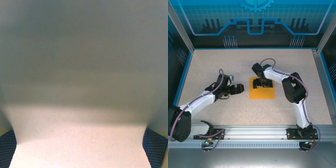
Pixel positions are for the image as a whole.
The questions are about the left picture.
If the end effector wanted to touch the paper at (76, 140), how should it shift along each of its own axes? 0.002 m to the left, 0.003 m down and 0.001 m back, relative to the hand.
